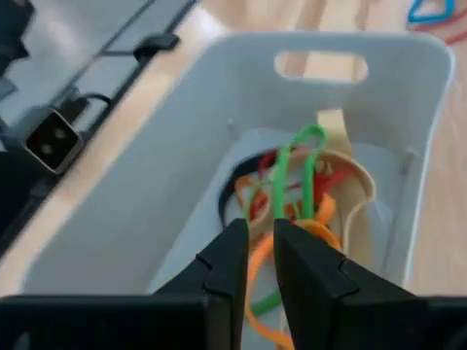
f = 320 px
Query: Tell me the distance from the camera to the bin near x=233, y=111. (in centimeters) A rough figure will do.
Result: ~24 cm.
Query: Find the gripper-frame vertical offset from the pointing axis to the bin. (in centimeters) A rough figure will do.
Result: 2 cm up.
